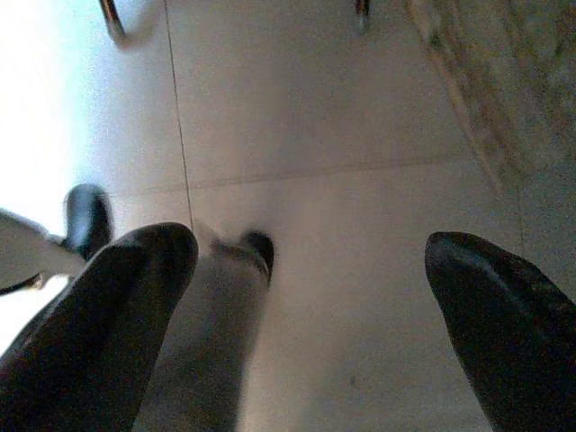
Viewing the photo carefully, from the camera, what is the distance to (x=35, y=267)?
46.3cm

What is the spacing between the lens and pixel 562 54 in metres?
0.59

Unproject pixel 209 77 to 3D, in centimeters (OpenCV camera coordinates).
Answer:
(-12.7, -21.4, 58.3)

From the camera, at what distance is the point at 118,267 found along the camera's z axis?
0.07 meters

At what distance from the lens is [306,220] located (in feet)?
1.95

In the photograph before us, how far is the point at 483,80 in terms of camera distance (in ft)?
1.97

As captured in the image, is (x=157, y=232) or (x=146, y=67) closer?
(x=157, y=232)

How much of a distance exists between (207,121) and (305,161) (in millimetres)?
170

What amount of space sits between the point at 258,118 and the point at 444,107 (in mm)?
306

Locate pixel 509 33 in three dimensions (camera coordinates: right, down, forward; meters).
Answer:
(0.361, -0.290, 0.593)

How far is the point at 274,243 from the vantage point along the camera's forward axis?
595 mm

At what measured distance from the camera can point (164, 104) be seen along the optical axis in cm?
58.4

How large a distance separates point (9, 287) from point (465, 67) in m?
0.71

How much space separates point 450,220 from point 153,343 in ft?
1.99

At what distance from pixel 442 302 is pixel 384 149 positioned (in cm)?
53.3

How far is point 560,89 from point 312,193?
0.44 m

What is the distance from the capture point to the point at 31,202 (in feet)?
1.92

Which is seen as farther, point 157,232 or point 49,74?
point 49,74

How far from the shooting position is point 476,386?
0.08 metres

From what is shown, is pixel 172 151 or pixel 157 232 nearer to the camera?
pixel 157 232

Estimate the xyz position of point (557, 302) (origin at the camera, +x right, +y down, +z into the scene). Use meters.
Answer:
(0.046, 0.016, 0.063)
